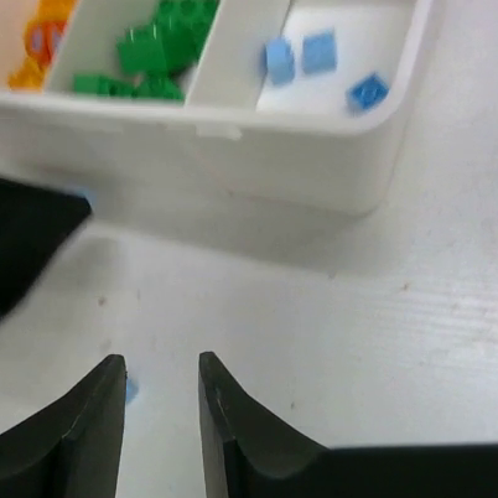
[request] Sideways, where's the small light blue brick at x=320, y=56 compared to the fingertips (centimetres)? A rough figure will do.
[reply] right: 8cm
[request] How far is the small light blue brick at x=320, y=56 from me, looking through this camera (centimetres)? A rough figure will do.
[reply] 25cm
